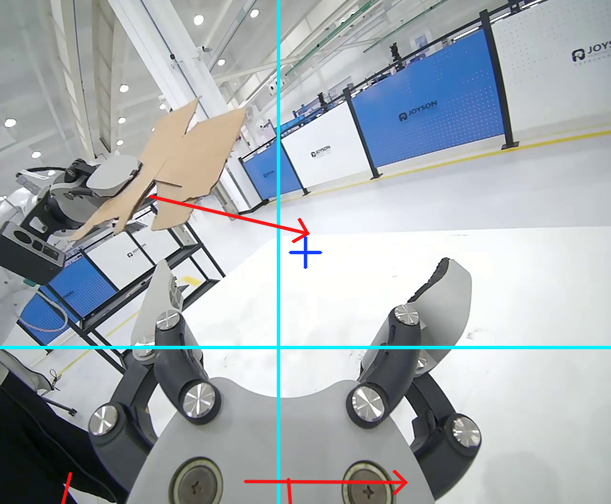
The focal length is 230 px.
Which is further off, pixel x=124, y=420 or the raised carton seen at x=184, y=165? raised carton seen at x=184, y=165
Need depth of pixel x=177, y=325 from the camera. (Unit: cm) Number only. 8.2
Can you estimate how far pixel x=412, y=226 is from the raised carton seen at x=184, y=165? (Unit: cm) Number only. 189.2
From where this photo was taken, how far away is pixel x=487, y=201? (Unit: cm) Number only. 158.4
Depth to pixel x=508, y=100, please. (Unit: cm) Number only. 191.6
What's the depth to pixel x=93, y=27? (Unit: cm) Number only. 252.7
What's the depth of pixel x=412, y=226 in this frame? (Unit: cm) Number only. 179.4
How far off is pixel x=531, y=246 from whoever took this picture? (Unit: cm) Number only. 31.4
